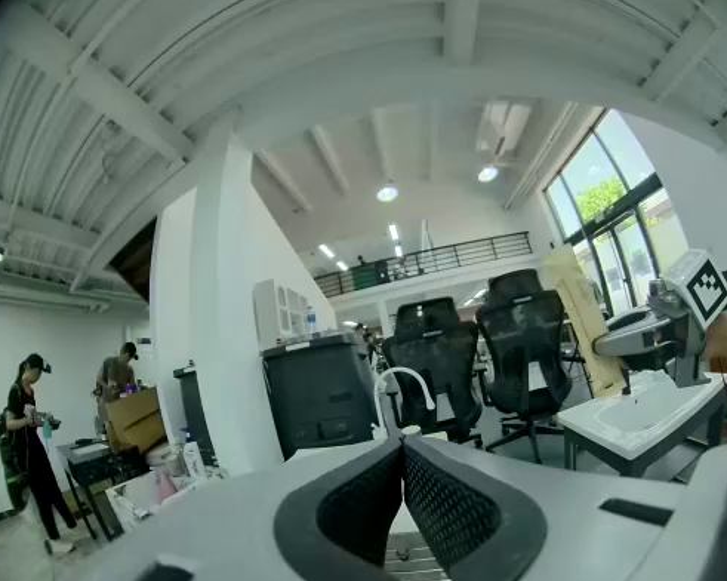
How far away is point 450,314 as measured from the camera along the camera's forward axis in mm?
1091

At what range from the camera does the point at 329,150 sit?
5284 mm

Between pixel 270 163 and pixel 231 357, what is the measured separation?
563.9 centimetres

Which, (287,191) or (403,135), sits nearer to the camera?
(403,135)

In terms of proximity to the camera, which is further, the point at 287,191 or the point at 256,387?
the point at 287,191

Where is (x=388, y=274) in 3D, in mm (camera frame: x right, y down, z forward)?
(722, -459, 6488)

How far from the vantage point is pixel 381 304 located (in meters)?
6.22

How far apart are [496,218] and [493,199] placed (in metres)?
0.66

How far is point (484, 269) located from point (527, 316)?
5682 mm

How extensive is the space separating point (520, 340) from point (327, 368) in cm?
105.3

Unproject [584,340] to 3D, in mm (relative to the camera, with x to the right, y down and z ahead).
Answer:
(279, 53, 201)

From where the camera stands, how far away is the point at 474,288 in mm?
6054

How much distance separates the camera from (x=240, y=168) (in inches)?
50.73

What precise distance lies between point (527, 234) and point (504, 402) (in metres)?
6.92

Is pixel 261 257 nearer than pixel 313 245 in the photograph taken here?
Yes

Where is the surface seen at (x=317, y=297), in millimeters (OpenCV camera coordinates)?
(-872, 117, 4258)

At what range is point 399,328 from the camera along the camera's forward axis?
1.14 m

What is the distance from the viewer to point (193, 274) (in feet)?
3.29

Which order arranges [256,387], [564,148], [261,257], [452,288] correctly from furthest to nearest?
[452,288] > [564,148] > [261,257] > [256,387]

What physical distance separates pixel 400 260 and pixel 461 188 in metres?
2.94

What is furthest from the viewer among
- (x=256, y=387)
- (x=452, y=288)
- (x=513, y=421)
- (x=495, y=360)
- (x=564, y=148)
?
(x=452, y=288)

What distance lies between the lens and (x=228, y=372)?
860 mm

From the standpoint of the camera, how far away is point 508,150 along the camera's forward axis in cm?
469.3
